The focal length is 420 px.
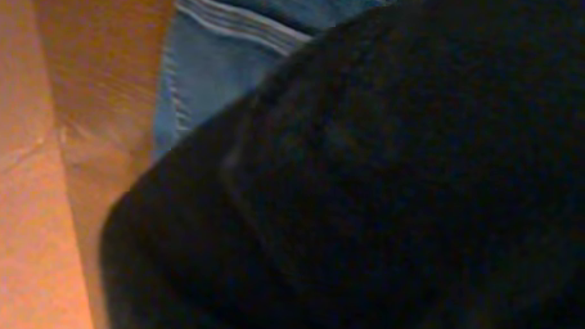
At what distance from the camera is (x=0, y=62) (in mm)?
374

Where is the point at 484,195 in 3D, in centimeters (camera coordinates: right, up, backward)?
(5.1, -0.8, -10.6)

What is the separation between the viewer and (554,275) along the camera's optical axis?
0.344 ft

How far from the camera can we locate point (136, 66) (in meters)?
0.34

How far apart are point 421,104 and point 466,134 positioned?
15mm

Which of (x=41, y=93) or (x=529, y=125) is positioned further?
(x=41, y=93)

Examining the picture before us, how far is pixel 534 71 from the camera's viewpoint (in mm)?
107

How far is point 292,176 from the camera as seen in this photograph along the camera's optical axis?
0.12 meters

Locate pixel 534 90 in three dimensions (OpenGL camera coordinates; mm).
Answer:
(65, 20, -106)

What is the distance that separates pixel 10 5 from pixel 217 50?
199 millimetres

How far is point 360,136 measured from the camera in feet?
0.39

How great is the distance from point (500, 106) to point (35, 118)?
417 mm

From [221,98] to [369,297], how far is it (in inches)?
8.77

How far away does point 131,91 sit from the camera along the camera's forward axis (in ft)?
1.18

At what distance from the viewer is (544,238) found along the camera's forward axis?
0.10 metres

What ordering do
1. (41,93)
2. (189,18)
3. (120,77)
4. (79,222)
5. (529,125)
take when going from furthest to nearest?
(79,222), (41,93), (120,77), (189,18), (529,125)

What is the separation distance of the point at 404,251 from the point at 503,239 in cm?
2.6

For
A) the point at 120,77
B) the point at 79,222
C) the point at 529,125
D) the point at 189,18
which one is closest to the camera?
the point at 529,125

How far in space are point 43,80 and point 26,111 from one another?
0.103 feet

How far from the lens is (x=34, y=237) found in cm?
44.1

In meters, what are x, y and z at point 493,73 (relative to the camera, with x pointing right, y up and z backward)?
(0.056, 0.025, -0.111)

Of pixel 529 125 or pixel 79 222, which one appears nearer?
pixel 529 125
